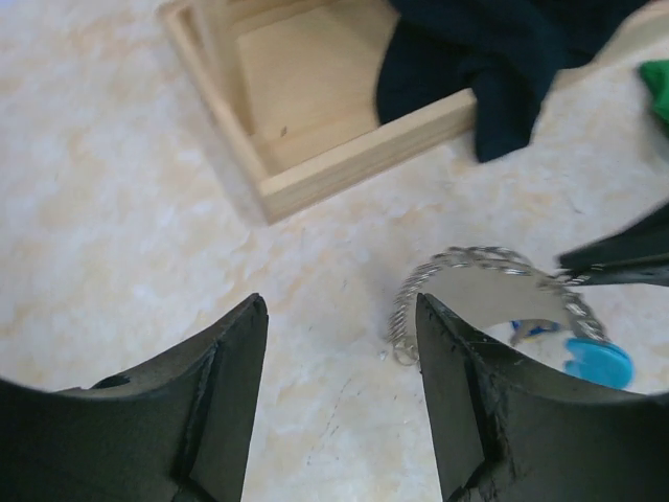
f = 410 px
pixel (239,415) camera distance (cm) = 11.0
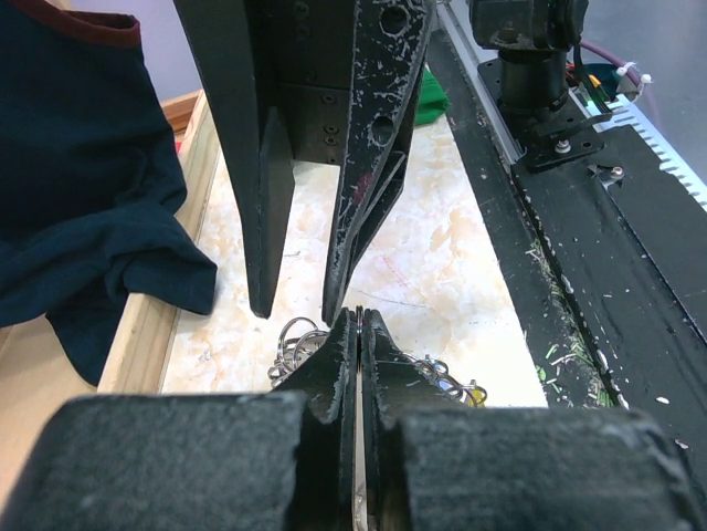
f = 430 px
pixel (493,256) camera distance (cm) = 36.0
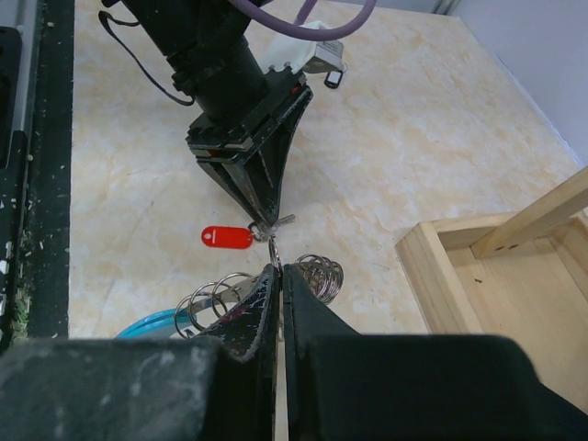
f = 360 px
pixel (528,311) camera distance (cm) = 38.4
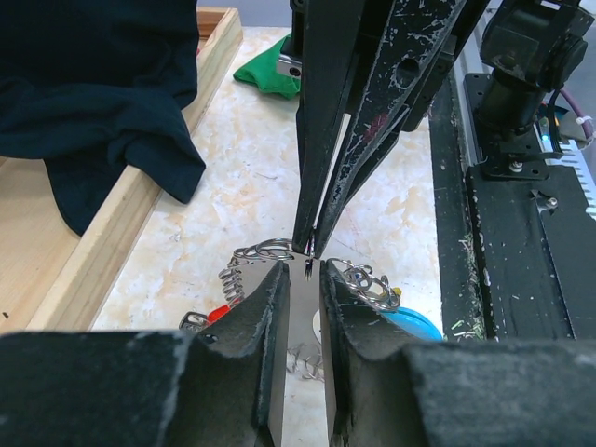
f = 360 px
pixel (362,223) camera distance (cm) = 37.8
